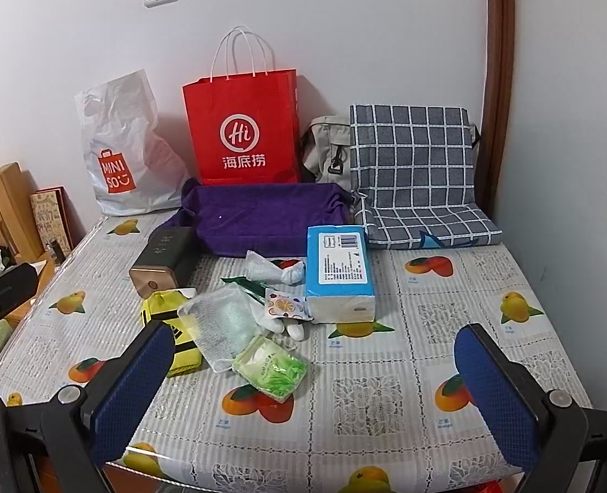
Compared with the surface at (540,51), is the surface at (232,39) closer to the camera?
No.
Estimate the camera's range to the surface at (535,404). Spell it out.
Six centimetres.
distance from camera to the surface at (347,289)? Spell it out.
Forty-two centimetres.
Kindly provide the distance between the surface at (535,404) and the surface at (232,39). Spell it out.
Eighty-two centimetres.
Which one is closer to the lens, the surface at (510,356) or the surface at (489,148), in this image?
The surface at (510,356).
what is distance of the surface at (236,221) to the camera
Spell it out.
Sixty-eight centimetres.
